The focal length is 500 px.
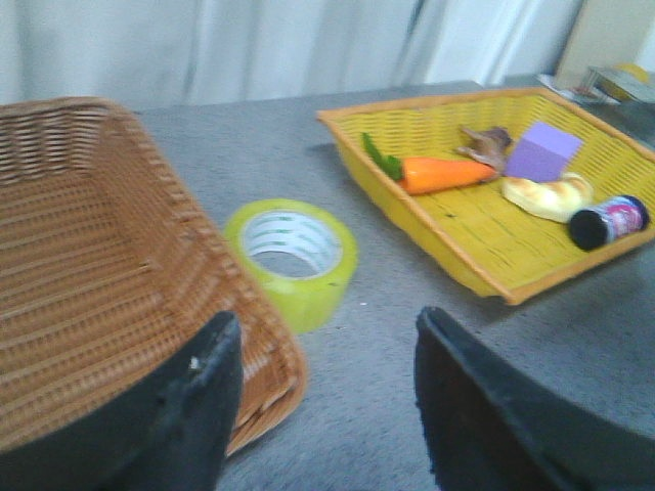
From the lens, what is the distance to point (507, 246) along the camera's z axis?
538 millimetres

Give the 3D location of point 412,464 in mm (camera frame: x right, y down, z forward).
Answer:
(57, 160, 340)

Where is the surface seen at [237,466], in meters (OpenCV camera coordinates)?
(-0.055, 0.148, 0.312)

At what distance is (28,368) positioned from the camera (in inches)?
12.26

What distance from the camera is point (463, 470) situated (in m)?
0.085

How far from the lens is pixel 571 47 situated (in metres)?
0.936

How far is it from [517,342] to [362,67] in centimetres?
45.8

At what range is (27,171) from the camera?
430 mm

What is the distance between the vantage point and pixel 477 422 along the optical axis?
7.9cm

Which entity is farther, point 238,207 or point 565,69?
point 565,69

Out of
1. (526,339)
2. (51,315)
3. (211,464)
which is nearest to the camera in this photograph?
(211,464)

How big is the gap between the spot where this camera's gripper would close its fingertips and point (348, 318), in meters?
0.310

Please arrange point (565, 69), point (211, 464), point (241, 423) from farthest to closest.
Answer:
point (565, 69)
point (241, 423)
point (211, 464)

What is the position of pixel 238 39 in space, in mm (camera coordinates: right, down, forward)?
(-104, -216, 590)

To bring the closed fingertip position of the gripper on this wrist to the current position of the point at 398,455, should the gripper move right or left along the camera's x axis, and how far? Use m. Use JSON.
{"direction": "right", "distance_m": 0.048}

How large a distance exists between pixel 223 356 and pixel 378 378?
310 mm

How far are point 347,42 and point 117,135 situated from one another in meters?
0.369

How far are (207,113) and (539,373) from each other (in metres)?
0.449

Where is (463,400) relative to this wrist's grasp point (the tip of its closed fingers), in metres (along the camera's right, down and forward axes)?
(0.023, -0.004, -0.031)

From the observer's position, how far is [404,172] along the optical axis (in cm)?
54.2

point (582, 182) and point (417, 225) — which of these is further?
point (582, 182)

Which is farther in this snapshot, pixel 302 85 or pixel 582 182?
pixel 302 85

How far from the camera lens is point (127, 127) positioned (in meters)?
0.432

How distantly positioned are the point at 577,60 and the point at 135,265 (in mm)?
908

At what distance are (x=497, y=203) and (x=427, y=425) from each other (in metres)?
0.528

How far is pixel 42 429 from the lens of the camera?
0.288m

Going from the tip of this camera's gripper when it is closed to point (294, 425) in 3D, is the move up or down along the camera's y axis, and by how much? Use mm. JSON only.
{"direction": "down", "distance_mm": 101}
